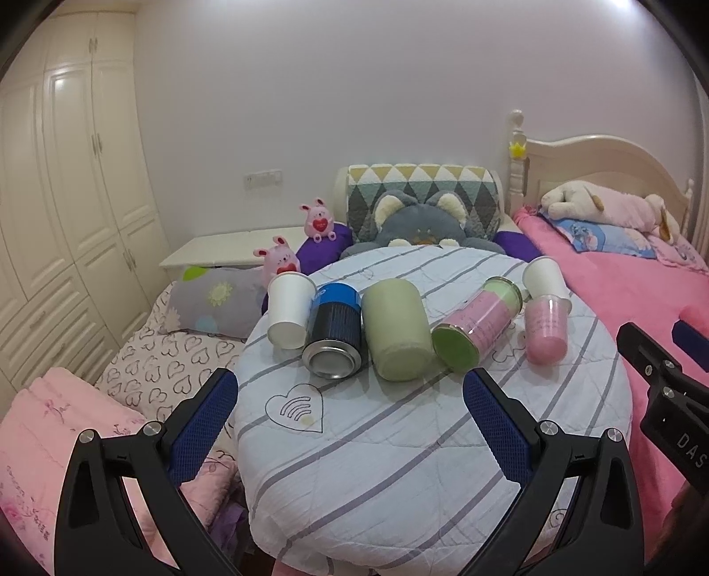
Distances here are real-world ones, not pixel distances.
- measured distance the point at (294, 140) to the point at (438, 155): 69cm
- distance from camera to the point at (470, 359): 26cm
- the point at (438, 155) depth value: 110cm
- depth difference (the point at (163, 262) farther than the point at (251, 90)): 32cm
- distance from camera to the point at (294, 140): 118cm
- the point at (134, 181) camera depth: 130cm
